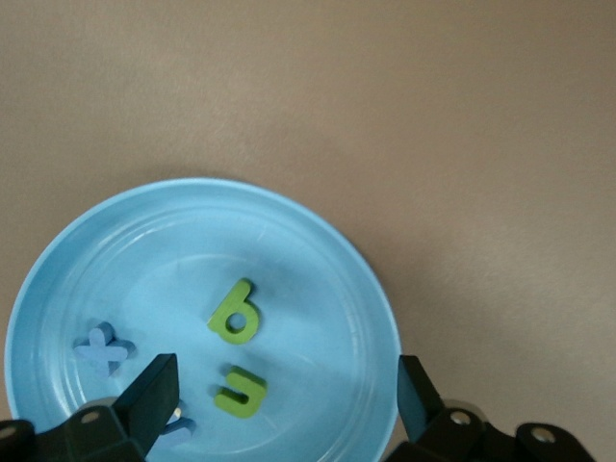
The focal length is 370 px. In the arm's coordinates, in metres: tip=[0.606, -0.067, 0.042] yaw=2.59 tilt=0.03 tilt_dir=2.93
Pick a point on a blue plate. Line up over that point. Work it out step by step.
Blue plate: pixel (146, 264)
Going straight down, the gripper lands at: (290, 340)
Offset right in the image: about -0.077 m
Offset up in the image: about 0.044 m
Image right, in the arm's axes = (cos(yaw), sin(yaw)) = (cos(2.59), sin(2.59)) = (-0.852, 0.524)
Image up, in the arm's axes = (-sin(yaw), cos(yaw)) = (-0.524, -0.852)
Move = offset right * image right + offset up * image up = -0.077 * (-0.852, 0.524) + 0.044 * (-0.524, -0.852) = (0.043, -0.078) m
New position = tip + move = (0.606, -0.067) + (0.043, -0.078) = (0.649, -0.145) m
Length of the move = sqrt(0.043^2 + (-0.078)^2) = 0.089 m
Lined up before the move (within 0.02 m)? 0.089 >= 0.02, so no
